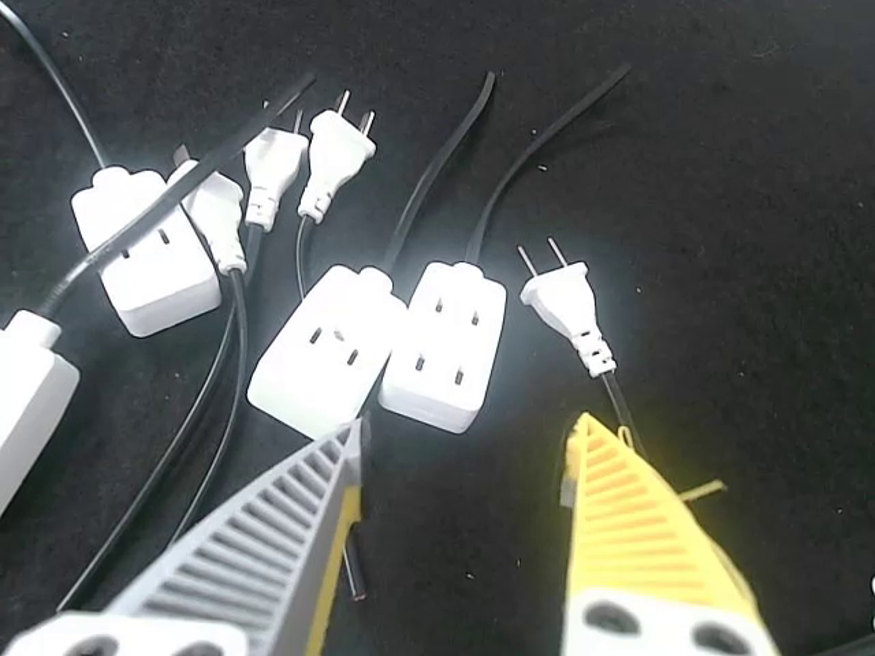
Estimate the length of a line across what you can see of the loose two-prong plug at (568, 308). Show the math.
Physical size ≈ 1.9 cm
Endpoints: (540, 317), (595, 301)
Size in pixels = √((595 - 540)² + (317 - 301)²) = 57 px
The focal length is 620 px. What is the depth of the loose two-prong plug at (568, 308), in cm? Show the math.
Distance = focal length · physical size / size in pixels = 620 · 1.9 / 57 = 20.7 cm
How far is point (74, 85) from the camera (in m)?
0.25
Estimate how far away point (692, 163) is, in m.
0.27
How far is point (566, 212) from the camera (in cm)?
24.9
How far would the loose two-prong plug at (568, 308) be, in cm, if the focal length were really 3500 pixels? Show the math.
Distance = focal length · physical size / size in pixels = 3500 · 1.9 / 57 = 116.7 cm
